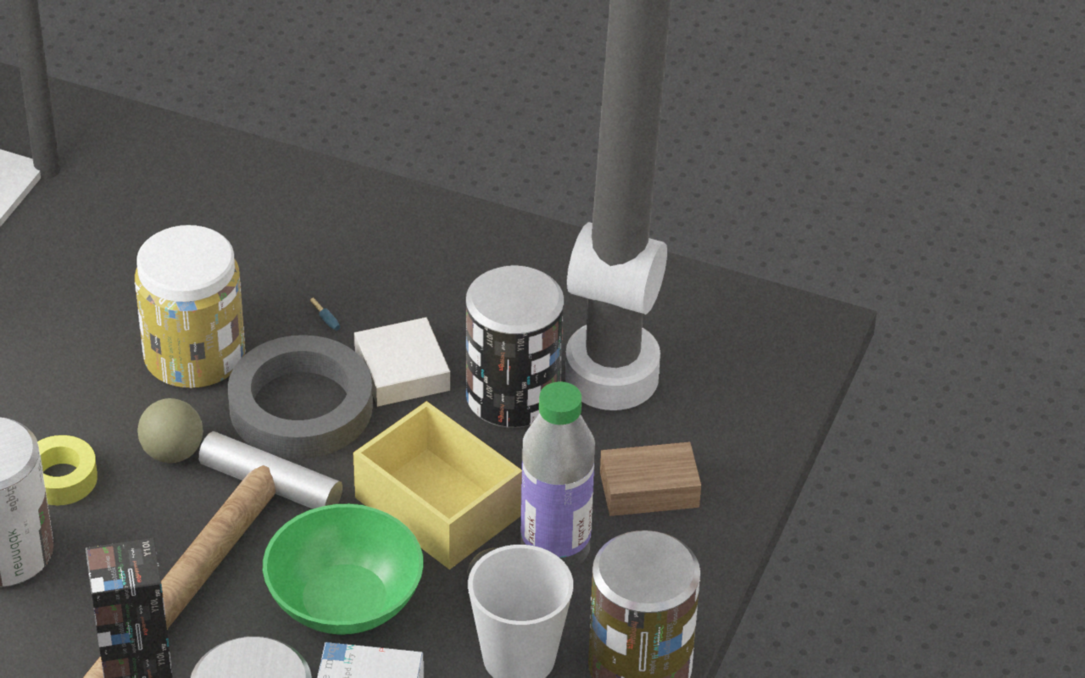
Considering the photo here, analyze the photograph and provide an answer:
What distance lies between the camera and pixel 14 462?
6.559 feet

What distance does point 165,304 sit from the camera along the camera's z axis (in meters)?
2.146

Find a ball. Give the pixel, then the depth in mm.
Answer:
[169, 430], 2118 mm

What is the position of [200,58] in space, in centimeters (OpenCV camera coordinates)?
(-42.8, -35.0, 352.6)

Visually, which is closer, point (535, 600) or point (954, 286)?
point (535, 600)

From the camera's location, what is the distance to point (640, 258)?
6.926 feet

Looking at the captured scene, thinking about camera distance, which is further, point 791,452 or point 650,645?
point 791,452

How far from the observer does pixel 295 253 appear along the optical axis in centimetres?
232.3

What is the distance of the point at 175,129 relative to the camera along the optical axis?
2434 mm

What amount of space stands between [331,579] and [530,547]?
167 millimetres

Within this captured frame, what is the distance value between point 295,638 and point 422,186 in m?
0.502

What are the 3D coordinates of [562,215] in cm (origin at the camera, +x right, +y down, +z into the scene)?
(2.4, -14.6, 332.8)

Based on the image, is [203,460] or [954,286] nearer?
[203,460]

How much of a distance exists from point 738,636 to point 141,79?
1.123 metres

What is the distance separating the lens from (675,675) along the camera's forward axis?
1.977 meters

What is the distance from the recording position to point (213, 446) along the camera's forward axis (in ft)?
6.992

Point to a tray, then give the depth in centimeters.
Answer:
(439, 483), 213.8 centimeters

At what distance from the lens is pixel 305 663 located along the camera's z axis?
6.474 feet

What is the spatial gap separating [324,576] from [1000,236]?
1460 mm
